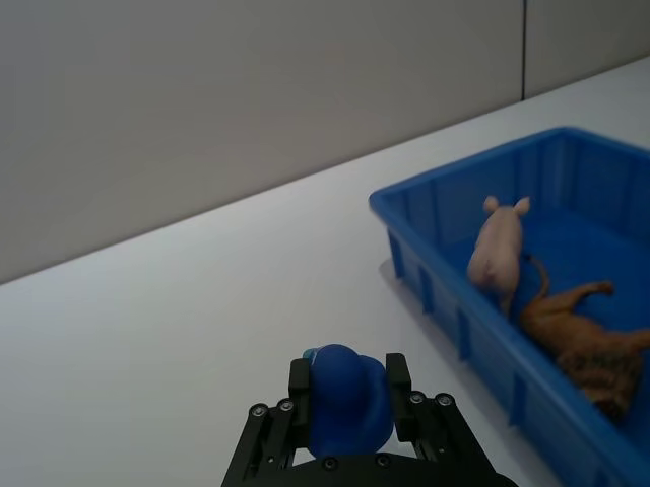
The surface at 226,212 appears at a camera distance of 46.8 centimeters.
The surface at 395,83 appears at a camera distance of 50.6 centimeters.
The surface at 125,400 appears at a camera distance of 26.1 centimeters.
